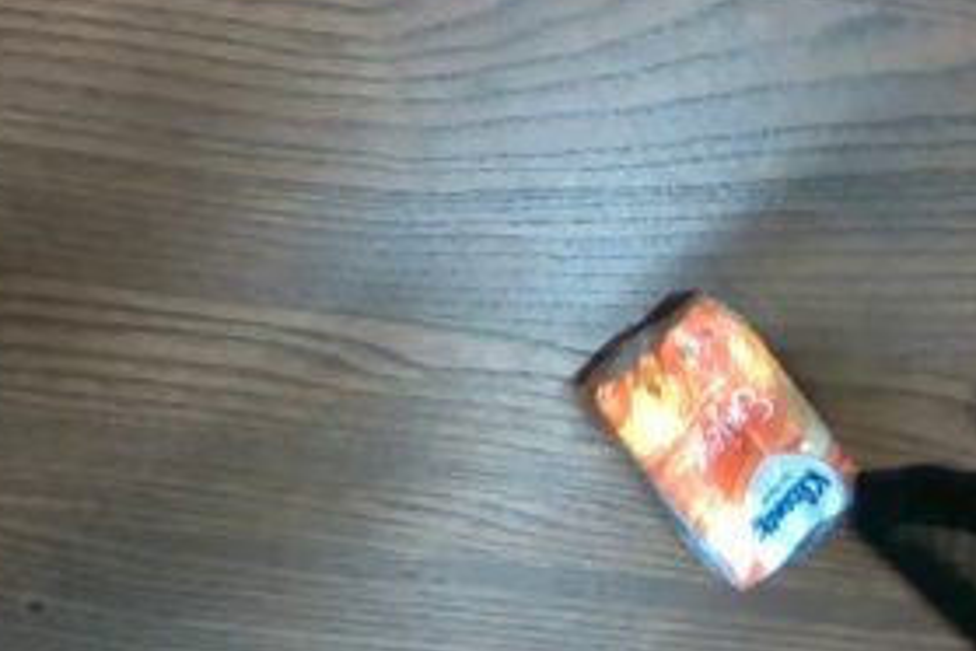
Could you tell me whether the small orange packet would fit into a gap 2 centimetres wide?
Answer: No
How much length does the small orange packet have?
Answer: Looks like 8.4 centimetres.
